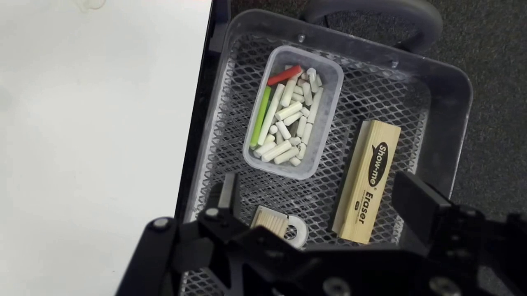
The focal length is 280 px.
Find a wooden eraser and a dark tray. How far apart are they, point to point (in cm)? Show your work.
Wooden eraser: at (368, 185), depth ≈ 34.4 cm
Dark tray: at (446, 131), depth ≈ 35.0 cm
Gap in the image plane ≈ 11.9 cm
Depth gap = 35.0 − 34.4 = 0.6 cm
Straight-line distance = √(gap in the image plane² + depth gap²) = √(11.9² + 0.6²) = 11.9 cm
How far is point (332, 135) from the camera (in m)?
0.377
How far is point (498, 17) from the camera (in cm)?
110.4
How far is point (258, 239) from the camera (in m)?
0.092
